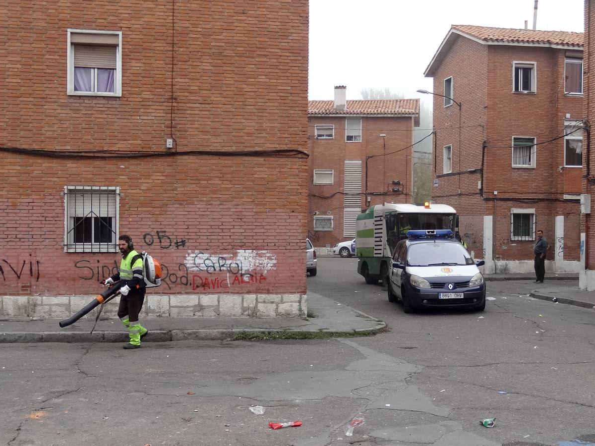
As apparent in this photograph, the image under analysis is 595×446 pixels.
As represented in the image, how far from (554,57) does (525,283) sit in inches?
405

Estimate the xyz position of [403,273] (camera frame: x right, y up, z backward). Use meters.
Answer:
(2.34, -1.11, -14.89)

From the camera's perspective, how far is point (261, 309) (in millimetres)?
13004

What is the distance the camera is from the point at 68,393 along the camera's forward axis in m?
7.30

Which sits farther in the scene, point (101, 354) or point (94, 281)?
point (94, 281)

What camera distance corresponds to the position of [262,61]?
13098mm

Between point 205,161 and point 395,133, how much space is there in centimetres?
3479

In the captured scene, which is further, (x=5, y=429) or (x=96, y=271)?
(x=96, y=271)

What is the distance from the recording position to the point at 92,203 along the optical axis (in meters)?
12.9

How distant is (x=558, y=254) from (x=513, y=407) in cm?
2293

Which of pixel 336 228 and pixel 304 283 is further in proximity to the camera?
pixel 336 228

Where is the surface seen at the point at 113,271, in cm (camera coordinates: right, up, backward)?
(-341, -91, -1275)

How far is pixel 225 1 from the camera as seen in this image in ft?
42.7

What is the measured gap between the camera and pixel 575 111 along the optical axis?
90.8 feet

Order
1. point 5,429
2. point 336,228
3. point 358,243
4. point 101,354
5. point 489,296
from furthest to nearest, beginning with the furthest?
1. point 336,228
2. point 358,243
3. point 489,296
4. point 101,354
5. point 5,429

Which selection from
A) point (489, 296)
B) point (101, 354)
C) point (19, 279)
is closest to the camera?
point (101, 354)

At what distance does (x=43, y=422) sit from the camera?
617 centimetres

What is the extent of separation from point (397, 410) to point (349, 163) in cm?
4039

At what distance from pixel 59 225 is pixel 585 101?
15256mm

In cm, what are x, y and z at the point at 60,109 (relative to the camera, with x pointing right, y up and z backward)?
(-437, 210, -1268)

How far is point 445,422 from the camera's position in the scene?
609cm

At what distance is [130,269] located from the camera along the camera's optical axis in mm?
10476

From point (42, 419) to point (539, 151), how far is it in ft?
82.3
